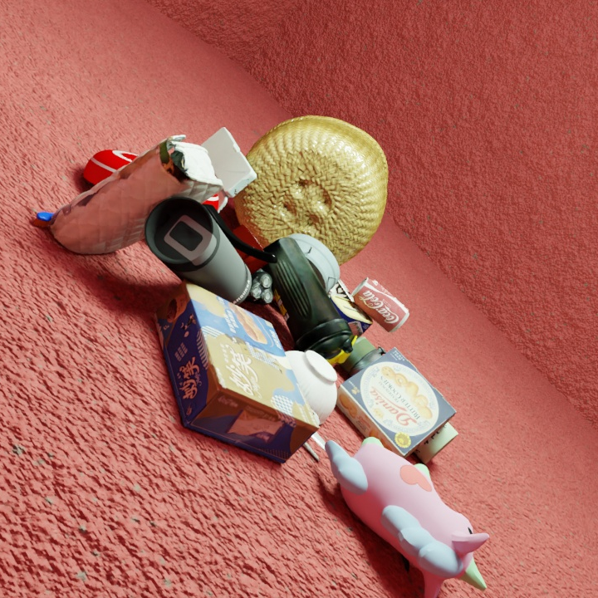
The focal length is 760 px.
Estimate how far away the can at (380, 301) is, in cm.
132.5
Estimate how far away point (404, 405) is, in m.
1.166
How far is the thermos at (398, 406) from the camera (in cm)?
127.6
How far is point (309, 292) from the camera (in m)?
1.182
